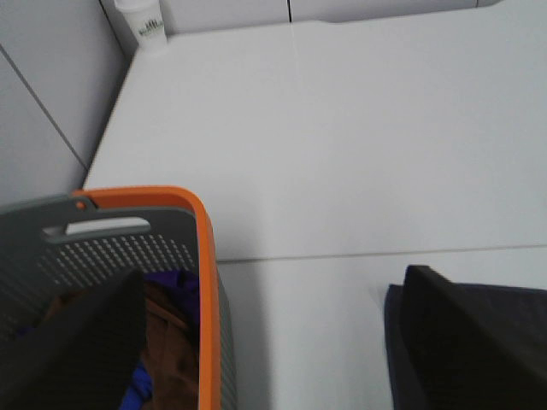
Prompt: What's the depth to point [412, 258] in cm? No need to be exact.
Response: 54

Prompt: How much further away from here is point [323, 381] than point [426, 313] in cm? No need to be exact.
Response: 36

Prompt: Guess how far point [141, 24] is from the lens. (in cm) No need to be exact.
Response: 86

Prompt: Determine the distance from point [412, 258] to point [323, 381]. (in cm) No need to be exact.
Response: 19

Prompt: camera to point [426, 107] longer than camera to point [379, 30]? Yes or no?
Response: no

